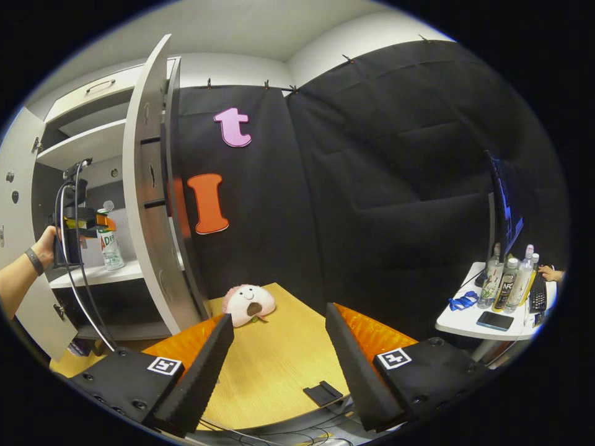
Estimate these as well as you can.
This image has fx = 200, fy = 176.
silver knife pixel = silver knife not visible
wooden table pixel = (x=271, y=365)
